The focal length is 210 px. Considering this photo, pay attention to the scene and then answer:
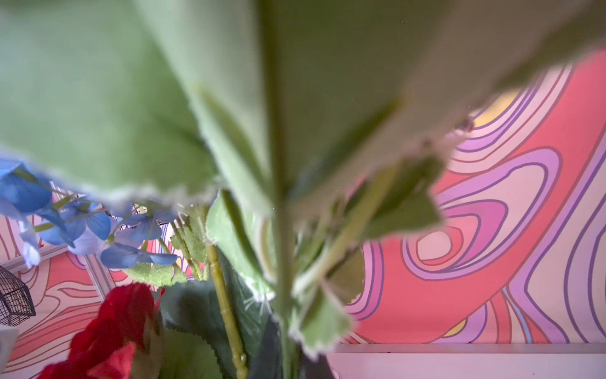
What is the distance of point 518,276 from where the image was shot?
368 millimetres

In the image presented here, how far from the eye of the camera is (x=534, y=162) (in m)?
0.332

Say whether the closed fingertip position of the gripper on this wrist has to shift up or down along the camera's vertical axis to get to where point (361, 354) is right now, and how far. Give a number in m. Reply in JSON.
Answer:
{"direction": "down", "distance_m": 0.274}

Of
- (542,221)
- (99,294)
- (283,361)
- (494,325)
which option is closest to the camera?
(283,361)

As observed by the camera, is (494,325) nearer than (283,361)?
No

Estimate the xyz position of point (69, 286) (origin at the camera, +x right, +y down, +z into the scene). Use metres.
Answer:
(-0.665, 0.275, 0.638)

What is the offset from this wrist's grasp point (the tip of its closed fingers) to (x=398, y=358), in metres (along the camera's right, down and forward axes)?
(0.211, 0.258, 0.316)

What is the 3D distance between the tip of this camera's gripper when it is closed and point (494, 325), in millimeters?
520

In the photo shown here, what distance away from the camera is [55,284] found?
61.2 cm

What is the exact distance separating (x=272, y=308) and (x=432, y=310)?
0.497 metres

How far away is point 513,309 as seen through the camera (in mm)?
380

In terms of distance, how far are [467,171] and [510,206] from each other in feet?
0.281

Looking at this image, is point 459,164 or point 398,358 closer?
point 459,164

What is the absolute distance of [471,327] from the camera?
407 millimetres

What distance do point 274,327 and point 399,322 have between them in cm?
49.6

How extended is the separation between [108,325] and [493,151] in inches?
19.50

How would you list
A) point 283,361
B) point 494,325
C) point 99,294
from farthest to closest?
point 99,294 → point 494,325 → point 283,361

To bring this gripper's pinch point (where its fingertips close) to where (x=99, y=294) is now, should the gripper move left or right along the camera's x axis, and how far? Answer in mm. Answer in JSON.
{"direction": "left", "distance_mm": 627}

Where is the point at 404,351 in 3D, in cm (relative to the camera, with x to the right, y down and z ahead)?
(23.1, 30.7, 42.7)

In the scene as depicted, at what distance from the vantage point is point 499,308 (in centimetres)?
38.6

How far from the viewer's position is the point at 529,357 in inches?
13.71

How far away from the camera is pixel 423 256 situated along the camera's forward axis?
16.21 inches

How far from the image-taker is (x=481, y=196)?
1.192ft

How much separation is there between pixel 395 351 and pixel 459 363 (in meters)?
0.104

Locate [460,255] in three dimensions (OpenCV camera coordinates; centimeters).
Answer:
(31.4, 11.4, 39.1)
